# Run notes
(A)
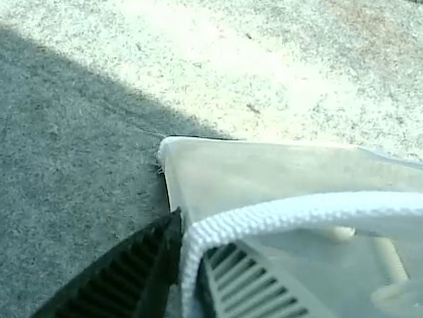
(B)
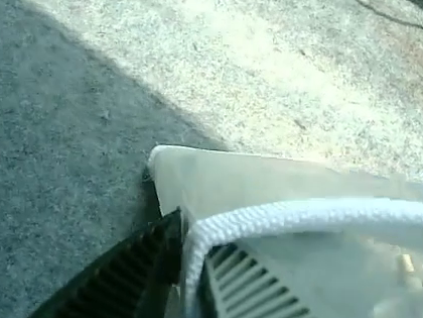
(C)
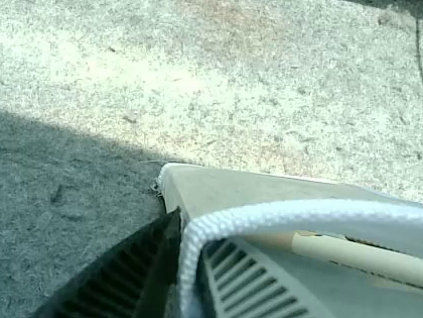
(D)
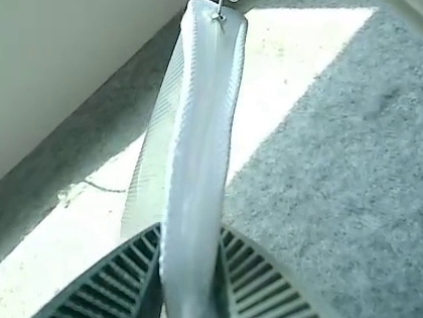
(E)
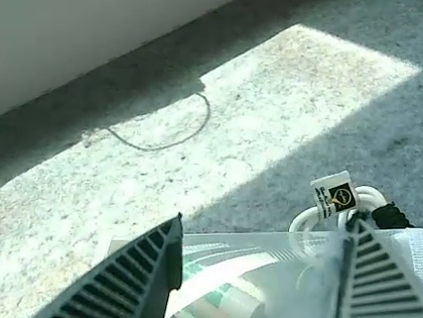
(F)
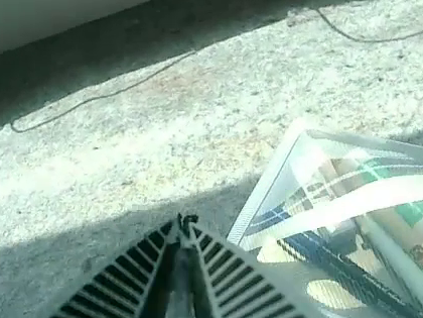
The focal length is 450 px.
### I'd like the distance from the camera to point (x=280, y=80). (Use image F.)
It's 37.4 cm away.

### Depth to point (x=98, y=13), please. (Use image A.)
The depth is 33.3 cm.

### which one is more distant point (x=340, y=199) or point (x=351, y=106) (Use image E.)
That's point (x=351, y=106).

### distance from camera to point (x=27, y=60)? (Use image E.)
50.0 cm.

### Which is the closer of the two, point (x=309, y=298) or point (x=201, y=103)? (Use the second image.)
Point (x=309, y=298) is the nearer one.

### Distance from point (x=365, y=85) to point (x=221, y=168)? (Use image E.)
The distance is about 16.4 cm.

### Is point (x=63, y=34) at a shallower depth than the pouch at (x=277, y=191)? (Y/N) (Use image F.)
N

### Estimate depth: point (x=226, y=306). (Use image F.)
9.7 cm from the camera.

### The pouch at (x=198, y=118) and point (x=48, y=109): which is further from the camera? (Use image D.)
Point (x=48, y=109) sits farther back.

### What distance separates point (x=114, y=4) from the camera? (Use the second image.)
34.0 cm.

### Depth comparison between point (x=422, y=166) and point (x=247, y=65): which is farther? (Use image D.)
Farther: point (x=247, y=65)

